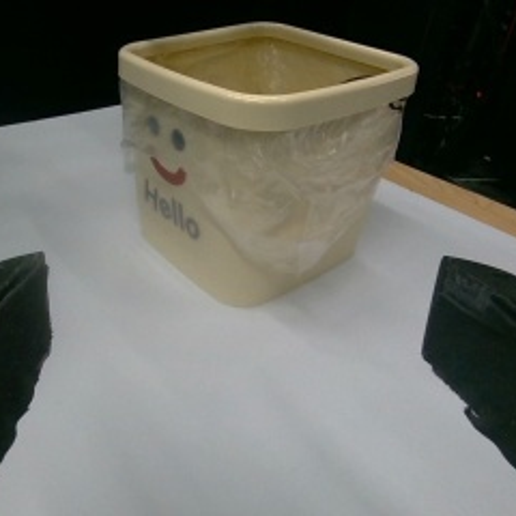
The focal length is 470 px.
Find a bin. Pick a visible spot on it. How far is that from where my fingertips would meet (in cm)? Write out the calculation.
Where the fingertips would meet: pixel (227, 284), depth ≈ 11.2 cm
Bin: pixel (241, 226), depth ≈ 28.5 cm
Ahead = object depth - fingertip depth = 28.5 - 11.2 = 17.3 cm
Right of the fingertips ≈ 2.2 cm
Down from the fingertips ≈ -2.5 cm
Total distance = sqrt(ahead^2 + right^2 + down^2) = sqrt(17.3^2 + 2.2^2 + (-2.5)^2) = 17.6 cm
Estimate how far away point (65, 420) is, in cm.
25.1
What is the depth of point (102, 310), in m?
0.322
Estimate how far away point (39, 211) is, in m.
0.427
